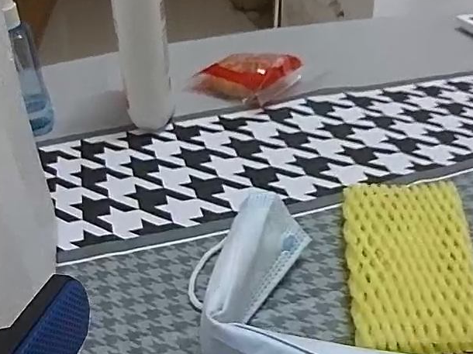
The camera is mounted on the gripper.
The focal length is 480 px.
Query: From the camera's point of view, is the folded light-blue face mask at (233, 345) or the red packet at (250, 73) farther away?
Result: Looks like the red packet.
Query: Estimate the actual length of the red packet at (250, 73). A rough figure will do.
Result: I make the red packet at (250, 73) about 9 centimeters.
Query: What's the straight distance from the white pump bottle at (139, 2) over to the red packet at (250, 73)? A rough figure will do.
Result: My estimate is 12 centimeters.
